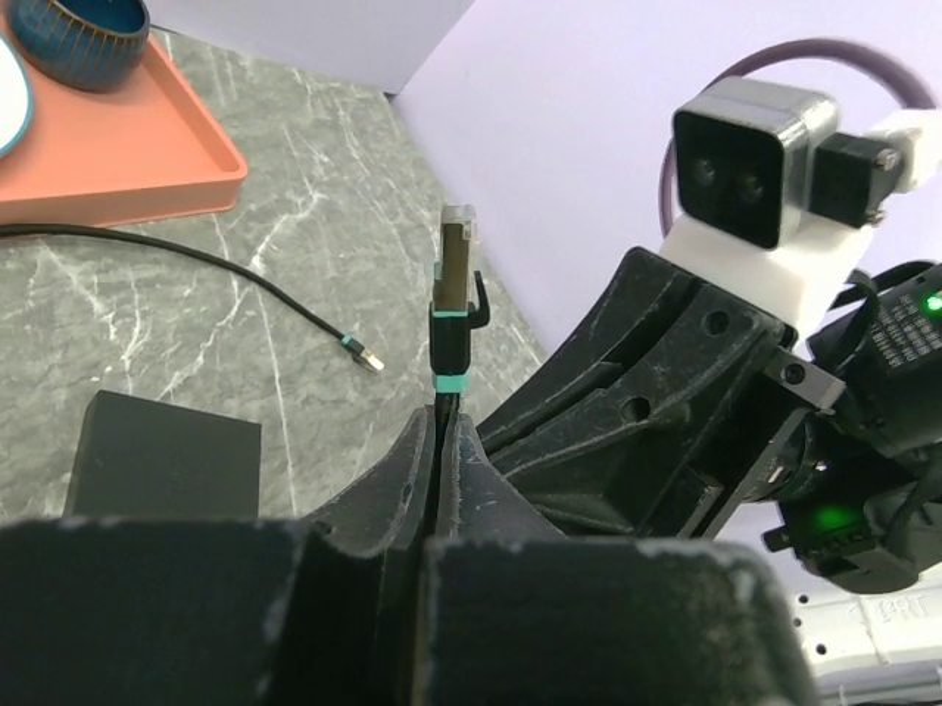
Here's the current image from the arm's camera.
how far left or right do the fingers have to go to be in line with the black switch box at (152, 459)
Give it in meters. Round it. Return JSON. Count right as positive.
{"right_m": -0.18}
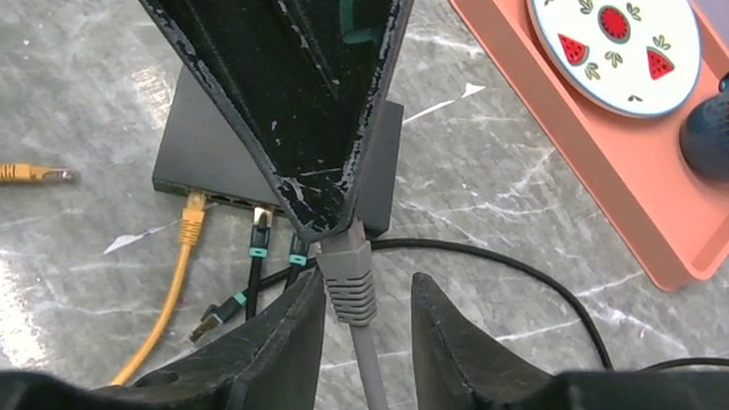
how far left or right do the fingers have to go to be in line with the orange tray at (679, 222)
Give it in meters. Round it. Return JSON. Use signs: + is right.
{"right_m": 0.28}
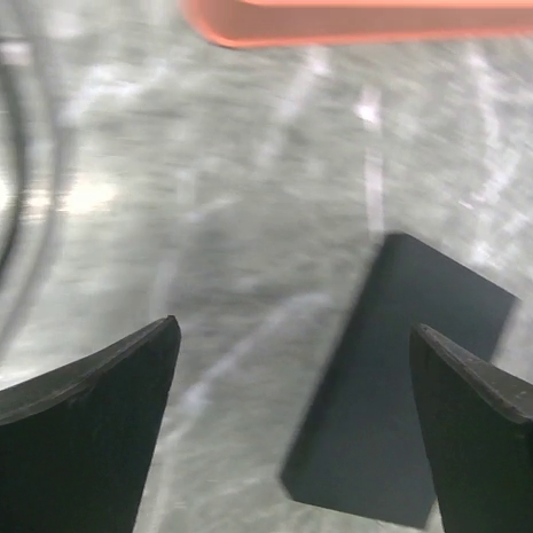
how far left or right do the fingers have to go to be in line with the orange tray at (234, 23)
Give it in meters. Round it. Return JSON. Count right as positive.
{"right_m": -0.03}
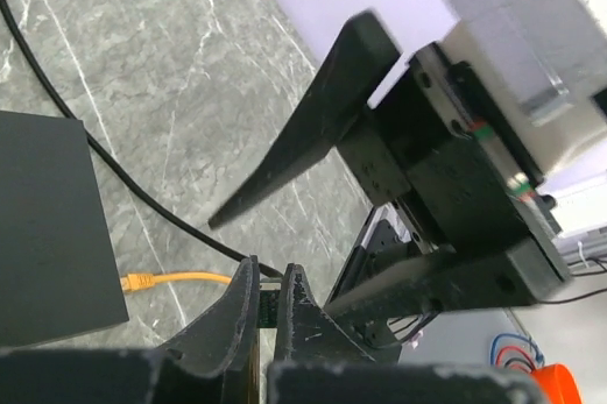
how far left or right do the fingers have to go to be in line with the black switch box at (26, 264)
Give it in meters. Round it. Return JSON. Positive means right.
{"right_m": -0.16}
